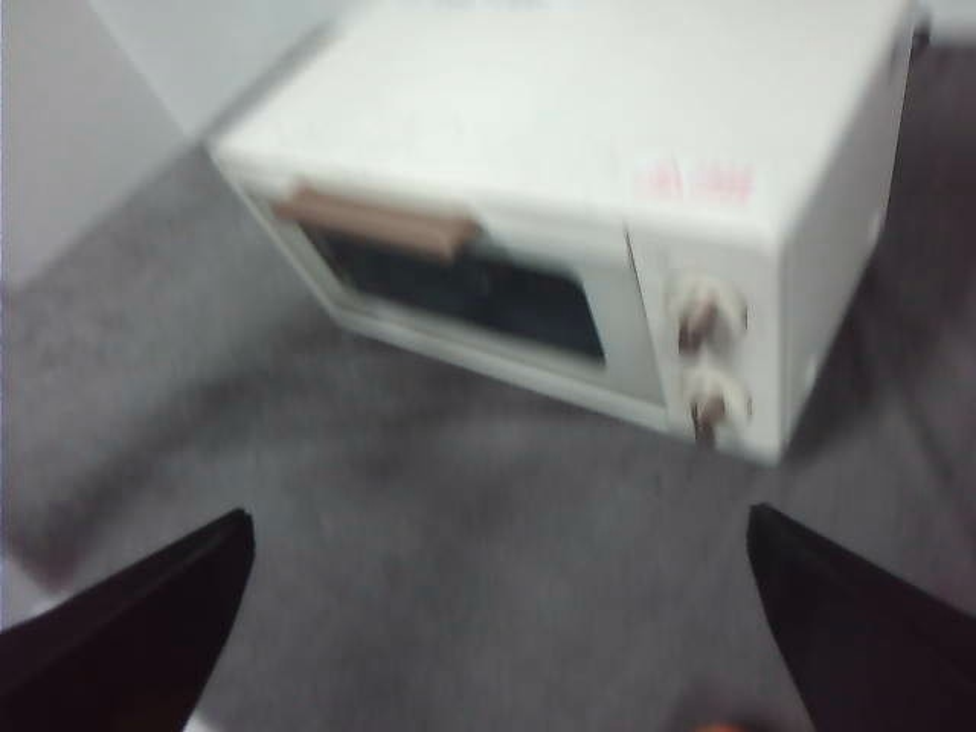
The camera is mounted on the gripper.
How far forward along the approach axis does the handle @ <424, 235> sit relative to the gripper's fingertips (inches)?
9.2 in
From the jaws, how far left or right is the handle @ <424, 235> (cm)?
left: 3.8 cm
